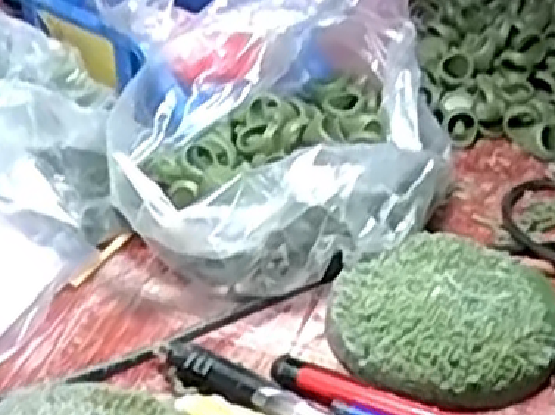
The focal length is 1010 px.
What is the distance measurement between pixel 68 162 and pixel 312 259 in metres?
0.141

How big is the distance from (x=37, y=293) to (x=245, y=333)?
0.327 ft

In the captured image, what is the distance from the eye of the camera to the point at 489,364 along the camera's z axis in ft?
1.400

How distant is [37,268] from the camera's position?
1.614ft

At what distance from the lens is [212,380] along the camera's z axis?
43.0 centimetres

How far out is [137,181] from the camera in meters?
0.466

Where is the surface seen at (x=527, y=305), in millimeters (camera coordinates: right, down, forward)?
(115, 45, 458)

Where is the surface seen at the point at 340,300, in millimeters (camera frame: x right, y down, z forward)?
(29, 43, 467)

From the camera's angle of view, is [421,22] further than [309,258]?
Yes

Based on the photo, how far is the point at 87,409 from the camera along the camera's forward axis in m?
0.380

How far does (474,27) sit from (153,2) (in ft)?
0.842

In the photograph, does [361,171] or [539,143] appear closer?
[361,171]

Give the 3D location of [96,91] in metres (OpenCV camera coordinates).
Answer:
(-0.106, -0.068, 0.594)

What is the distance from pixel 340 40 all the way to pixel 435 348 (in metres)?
0.250

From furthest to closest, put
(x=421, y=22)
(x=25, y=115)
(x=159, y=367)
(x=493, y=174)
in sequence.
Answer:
(x=421, y=22), (x=493, y=174), (x=25, y=115), (x=159, y=367)

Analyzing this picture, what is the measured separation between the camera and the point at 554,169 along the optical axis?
1.956 ft

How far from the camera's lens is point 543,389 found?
1.435ft

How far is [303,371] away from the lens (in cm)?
43.8

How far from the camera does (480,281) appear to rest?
0.466 meters

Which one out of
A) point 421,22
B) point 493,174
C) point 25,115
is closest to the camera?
point 25,115

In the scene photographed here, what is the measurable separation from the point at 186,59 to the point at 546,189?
0.724 feet

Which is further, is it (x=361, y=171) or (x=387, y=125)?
(x=387, y=125)

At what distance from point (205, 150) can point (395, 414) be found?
180 millimetres
